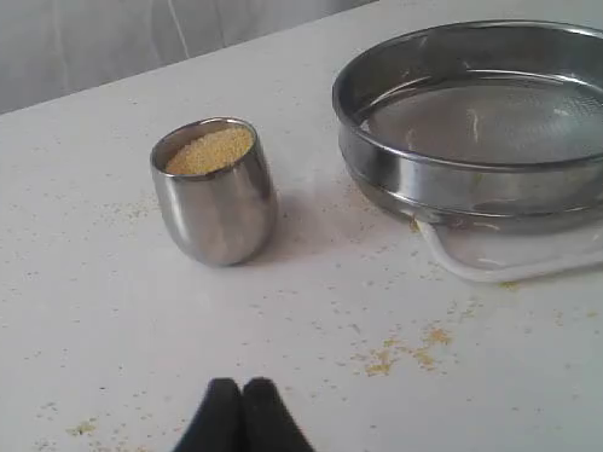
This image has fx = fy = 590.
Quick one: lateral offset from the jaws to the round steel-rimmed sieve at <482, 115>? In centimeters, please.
right by 18.6 cm
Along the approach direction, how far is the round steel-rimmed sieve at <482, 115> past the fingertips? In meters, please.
around 0.361 m
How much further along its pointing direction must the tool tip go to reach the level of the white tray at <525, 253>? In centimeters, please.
around 21.9 cm
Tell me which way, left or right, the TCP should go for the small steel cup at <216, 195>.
left
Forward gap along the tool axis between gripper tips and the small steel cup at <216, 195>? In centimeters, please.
around 22.6 cm
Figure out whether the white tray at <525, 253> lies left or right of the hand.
right
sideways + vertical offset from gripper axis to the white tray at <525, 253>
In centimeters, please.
right by 16.3 cm / down by 4.2 cm
